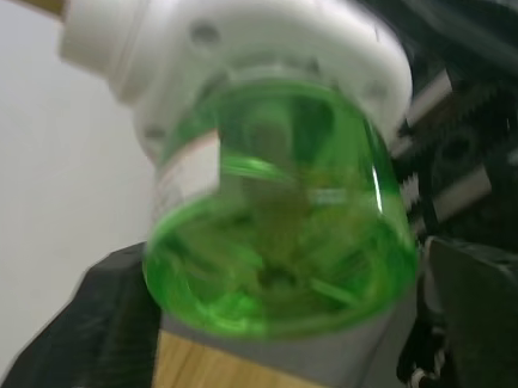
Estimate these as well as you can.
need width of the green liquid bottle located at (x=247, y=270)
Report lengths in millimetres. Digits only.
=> 42
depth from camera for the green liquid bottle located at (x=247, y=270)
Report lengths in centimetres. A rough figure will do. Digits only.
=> 9
